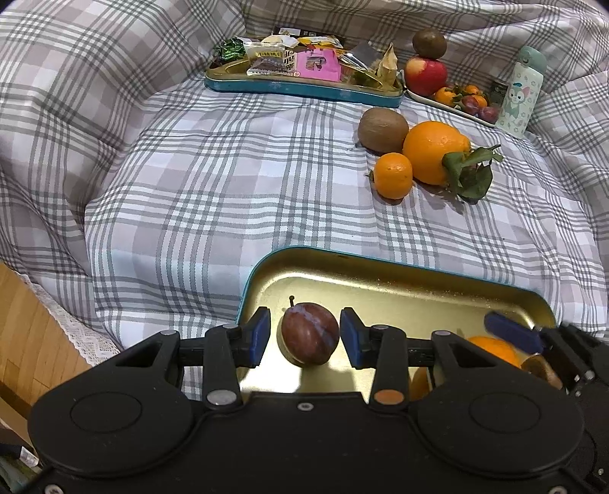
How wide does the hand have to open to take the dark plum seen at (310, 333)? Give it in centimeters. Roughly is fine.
Approximately 4 cm.

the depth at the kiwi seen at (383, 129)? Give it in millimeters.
280 mm, roughly.

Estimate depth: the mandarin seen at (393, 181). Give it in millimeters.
Approximately 244 mm.

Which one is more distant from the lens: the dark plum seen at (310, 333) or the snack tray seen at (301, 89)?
The more distant is the snack tray.

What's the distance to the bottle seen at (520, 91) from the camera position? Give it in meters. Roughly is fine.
That's 0.35 m.

